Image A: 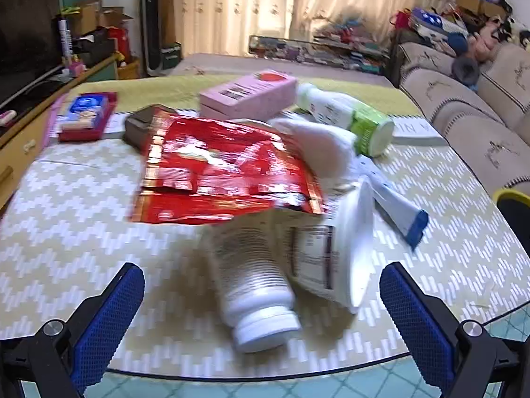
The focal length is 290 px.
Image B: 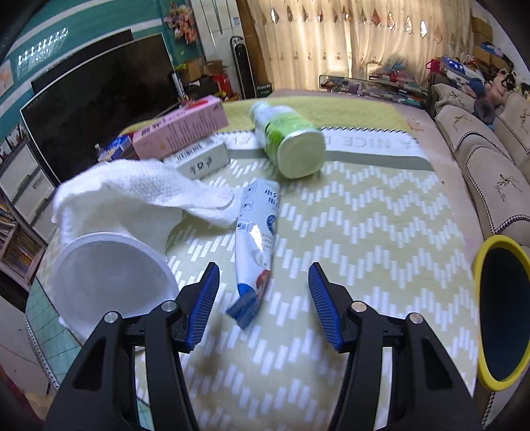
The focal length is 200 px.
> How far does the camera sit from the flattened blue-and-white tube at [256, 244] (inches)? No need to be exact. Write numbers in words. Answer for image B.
Five inches
